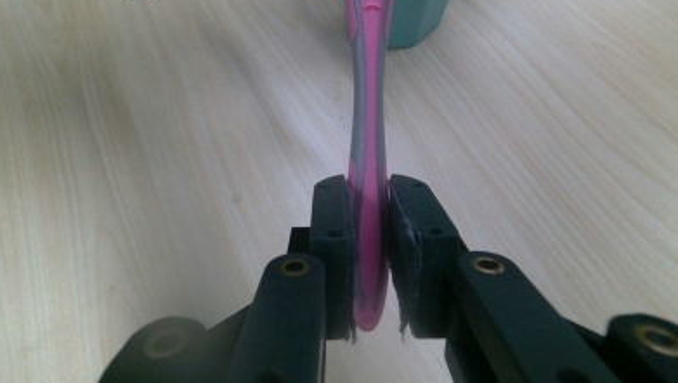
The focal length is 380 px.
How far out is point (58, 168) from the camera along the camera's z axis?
239mm

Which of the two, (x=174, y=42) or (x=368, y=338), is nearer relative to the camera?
(x=368, y=338)

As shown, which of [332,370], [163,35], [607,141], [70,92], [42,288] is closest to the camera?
[332,370]

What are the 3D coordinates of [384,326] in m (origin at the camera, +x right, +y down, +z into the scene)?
(0.023, 0.069, 0.193)

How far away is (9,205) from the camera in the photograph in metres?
0.229

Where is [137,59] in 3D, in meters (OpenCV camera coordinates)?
(-0.151, -0.099, 0.278)

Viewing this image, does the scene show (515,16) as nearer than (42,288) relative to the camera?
No

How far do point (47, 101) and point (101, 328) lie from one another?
174 millimetres

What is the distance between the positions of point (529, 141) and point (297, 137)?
0.481 feet

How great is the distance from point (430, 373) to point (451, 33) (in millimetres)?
229

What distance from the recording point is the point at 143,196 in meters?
0.229

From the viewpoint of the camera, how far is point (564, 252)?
0.206 meters

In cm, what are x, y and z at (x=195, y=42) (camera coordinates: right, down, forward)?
(-11.0, -11.4, 28.4)

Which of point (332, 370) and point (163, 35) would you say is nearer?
point (332, 370)

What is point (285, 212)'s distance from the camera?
0.221m

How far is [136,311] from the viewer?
200mm

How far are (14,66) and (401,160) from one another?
29.9cm

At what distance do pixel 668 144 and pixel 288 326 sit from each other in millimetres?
278

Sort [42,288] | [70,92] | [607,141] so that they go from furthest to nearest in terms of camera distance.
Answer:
[70,92]
[607,141]
[42,288]

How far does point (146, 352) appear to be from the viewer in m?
0.055

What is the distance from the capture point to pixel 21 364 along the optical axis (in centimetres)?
19.0

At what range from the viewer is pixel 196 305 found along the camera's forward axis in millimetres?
200

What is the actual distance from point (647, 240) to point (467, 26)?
0.596ft
